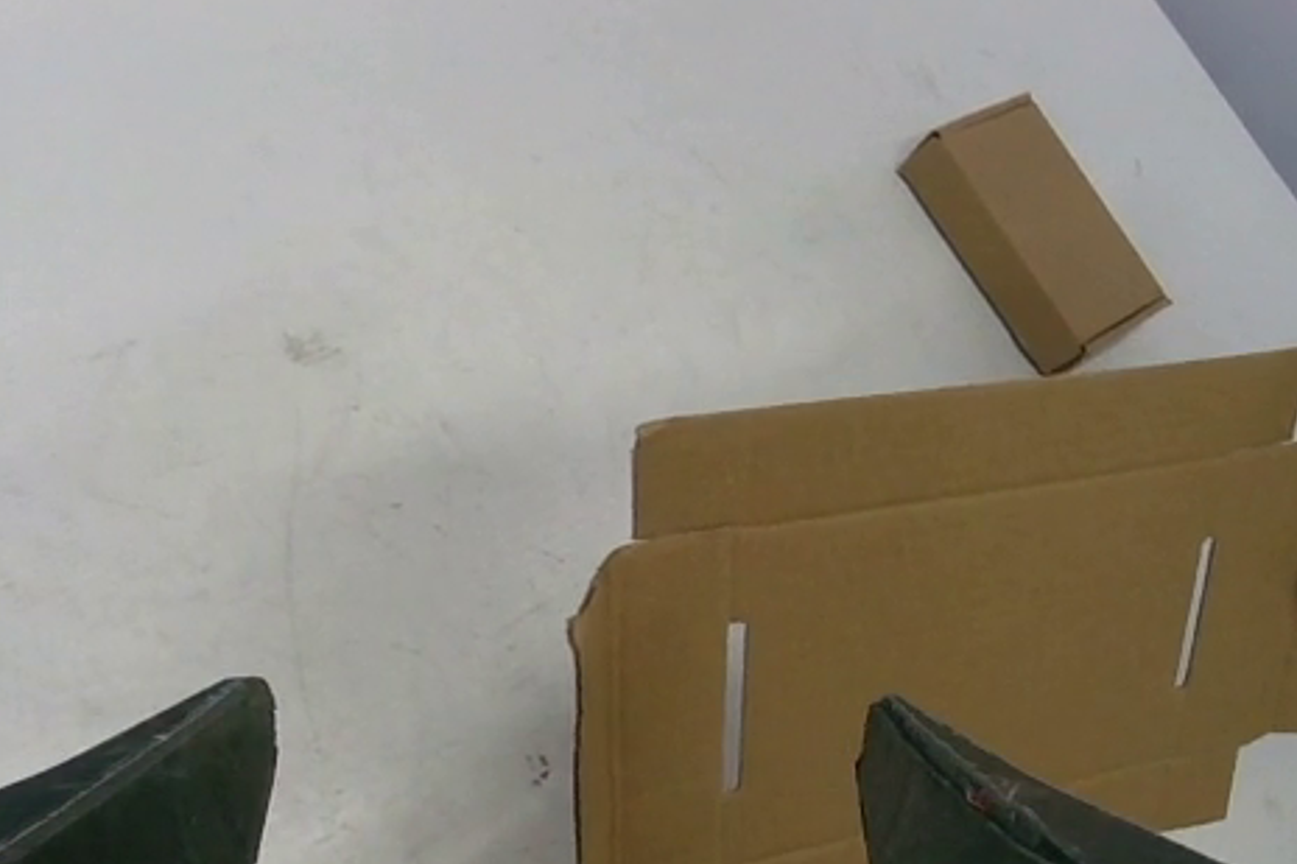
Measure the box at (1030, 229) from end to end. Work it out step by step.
Real size ≈ 12.9 cm
Opposite edges: (955, 120), (1106, 339)
Size in pixels = √((1106 - 955)² + (339 - 120)²) = 266 px
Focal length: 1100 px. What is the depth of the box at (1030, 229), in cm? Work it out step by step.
Depth = focal length · real size / size in pixels = 1100 · 12.9 / 266 = 53.3 cm
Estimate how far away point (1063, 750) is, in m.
0.263
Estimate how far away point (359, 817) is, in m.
0.357
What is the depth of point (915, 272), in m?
0.531
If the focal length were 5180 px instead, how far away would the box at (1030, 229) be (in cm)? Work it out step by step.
Depth = focal length · real size / size in pixels = 5180 · 12.9 / 266 = 251.2 cm
